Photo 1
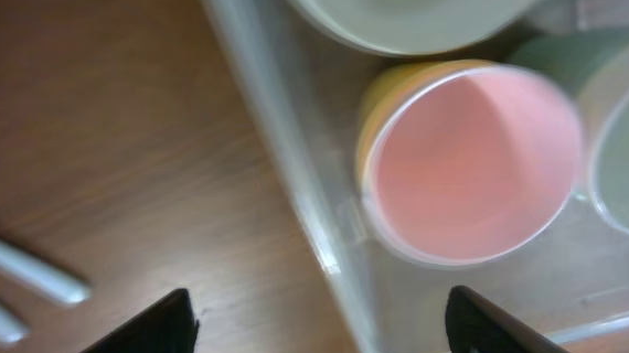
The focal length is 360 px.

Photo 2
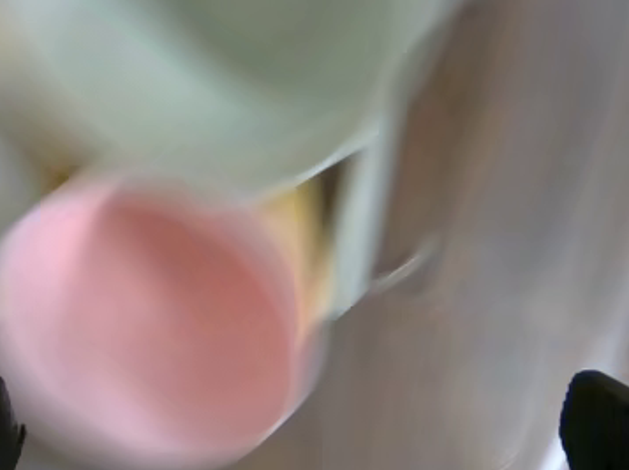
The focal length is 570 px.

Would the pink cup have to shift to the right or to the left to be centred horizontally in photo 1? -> Left.
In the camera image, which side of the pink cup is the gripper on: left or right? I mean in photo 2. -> Right.
